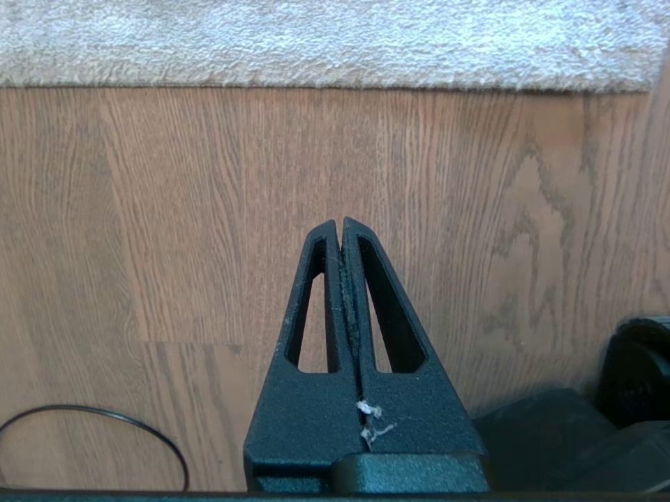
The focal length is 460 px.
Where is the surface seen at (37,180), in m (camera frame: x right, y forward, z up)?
(-0.297, 0.428, 0.071)

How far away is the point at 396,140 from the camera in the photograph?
42.5 centimetres

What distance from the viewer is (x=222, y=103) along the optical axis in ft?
1.329

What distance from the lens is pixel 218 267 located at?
0.471 metres

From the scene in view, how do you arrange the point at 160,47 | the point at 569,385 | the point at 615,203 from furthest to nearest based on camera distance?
the point at 569,385 → the point at 615,203 → the point at 160,47

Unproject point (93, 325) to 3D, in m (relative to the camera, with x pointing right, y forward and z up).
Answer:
(-0.279, 0.498, -0.086)

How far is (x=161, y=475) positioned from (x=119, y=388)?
0.488 feet

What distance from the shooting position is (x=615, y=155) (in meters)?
0.439

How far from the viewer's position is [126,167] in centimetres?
42.6

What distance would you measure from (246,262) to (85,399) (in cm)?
29.1

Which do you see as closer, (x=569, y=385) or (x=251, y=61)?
(x=251, y=61)

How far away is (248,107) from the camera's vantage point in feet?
1.337

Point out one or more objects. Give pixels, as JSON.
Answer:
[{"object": "thin black cable", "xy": [70, 407]}]

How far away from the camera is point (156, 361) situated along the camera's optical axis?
0.520 meters

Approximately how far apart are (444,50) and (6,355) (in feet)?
1.913

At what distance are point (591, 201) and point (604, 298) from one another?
0.378ft

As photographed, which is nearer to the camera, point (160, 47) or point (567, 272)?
point (160, 47)

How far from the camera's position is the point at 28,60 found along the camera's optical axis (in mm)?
376
